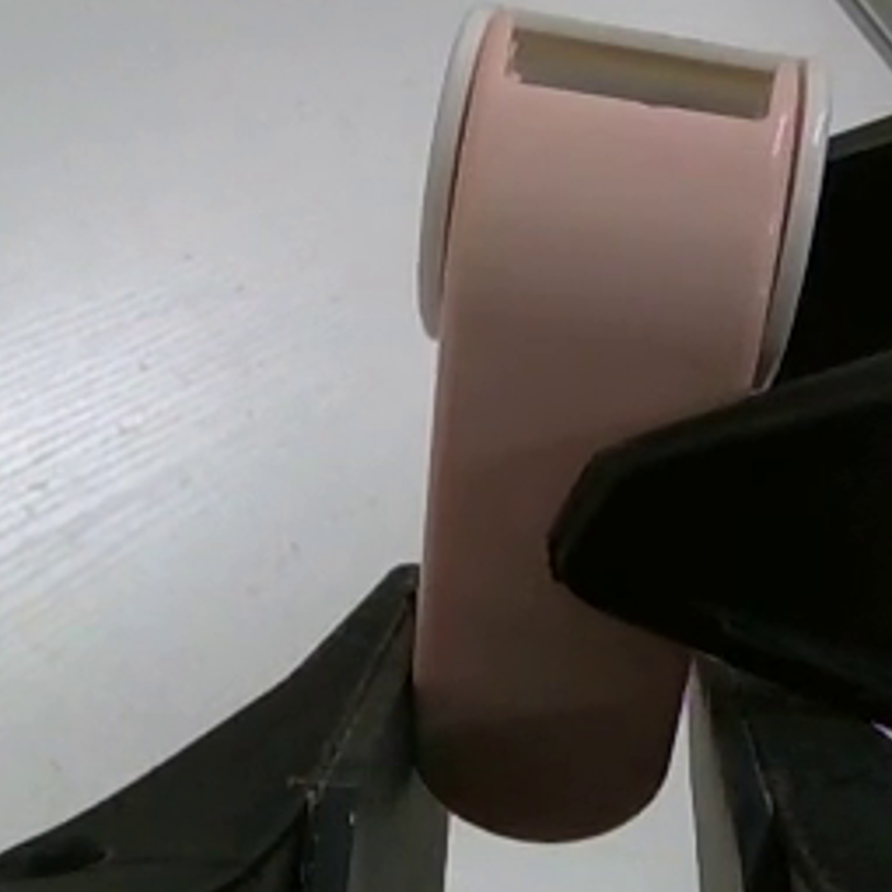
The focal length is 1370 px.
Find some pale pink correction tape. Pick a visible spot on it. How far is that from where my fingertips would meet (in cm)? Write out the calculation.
Where the fingertips would meet: at (582, 599), depth ≈ 14.9 cm
Pale pink correction tape: at (620, 194), depth ≈ 9.4 cm
Forward = object depth - fingertip depth = 9.4 - 14.9 = -5.5 cm
Right of the fingertips ≈ 0.5 cm
Down from the fingertips ≈ -3.4 cm
Straight-line distance = √(forward² + right² + down²) = √((-5.5)² + 0.5² + (-3.4)²) = 6.5 cm
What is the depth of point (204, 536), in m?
0.45
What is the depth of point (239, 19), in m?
0.55
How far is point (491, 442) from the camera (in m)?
0.10
